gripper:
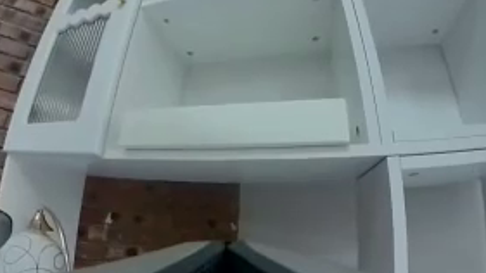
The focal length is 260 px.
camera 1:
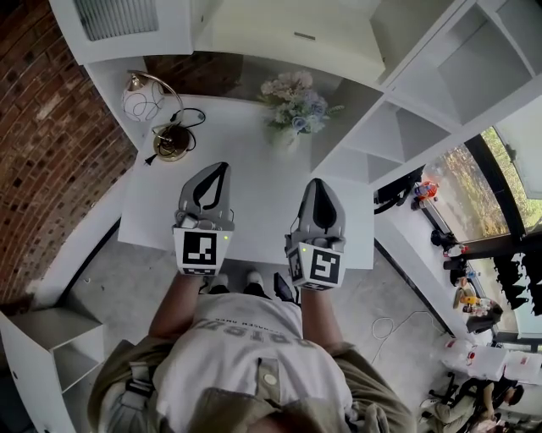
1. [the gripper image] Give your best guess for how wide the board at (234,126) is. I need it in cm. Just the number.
6.0
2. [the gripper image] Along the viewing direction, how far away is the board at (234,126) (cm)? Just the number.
33.7
